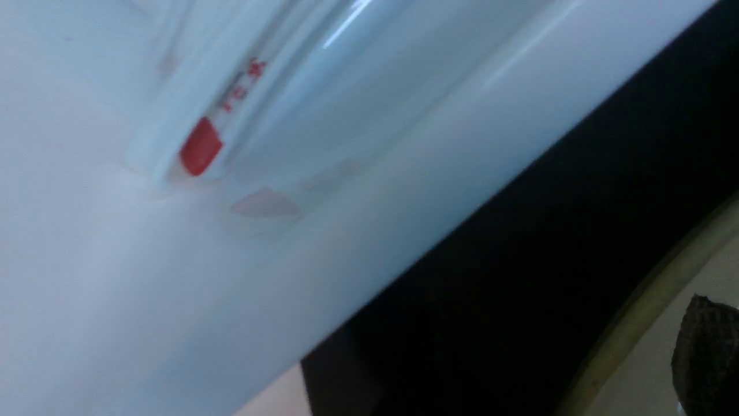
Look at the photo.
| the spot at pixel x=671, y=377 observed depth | 108mm |
